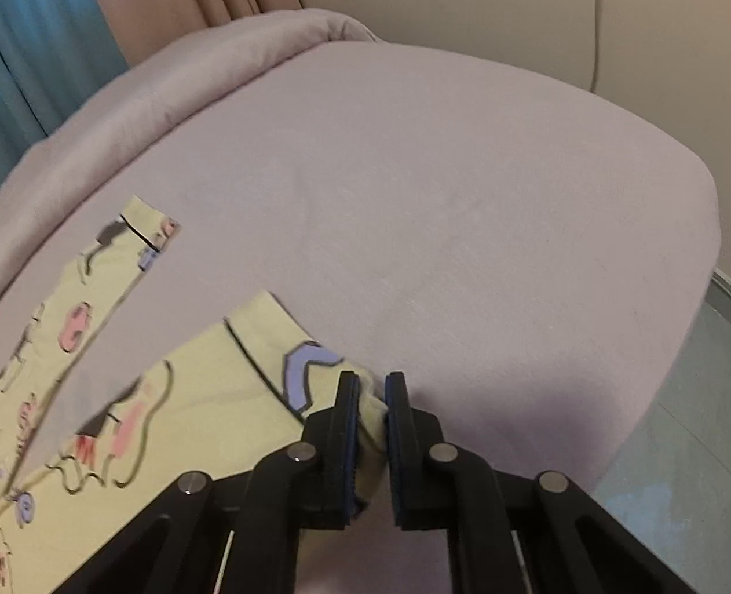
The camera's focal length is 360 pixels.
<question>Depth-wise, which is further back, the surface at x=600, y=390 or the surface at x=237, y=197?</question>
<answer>The surface at x=237, y=197.</answer>
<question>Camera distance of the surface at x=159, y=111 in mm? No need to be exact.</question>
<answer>454 millimetres.</answer>
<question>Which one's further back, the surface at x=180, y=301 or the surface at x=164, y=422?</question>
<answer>The surface at x=180, y=301.</answer>
